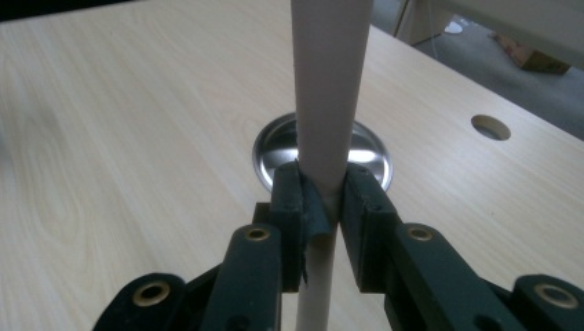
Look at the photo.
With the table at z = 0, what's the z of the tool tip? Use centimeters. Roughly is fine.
14 cm
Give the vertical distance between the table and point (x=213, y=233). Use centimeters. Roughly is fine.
0 cm
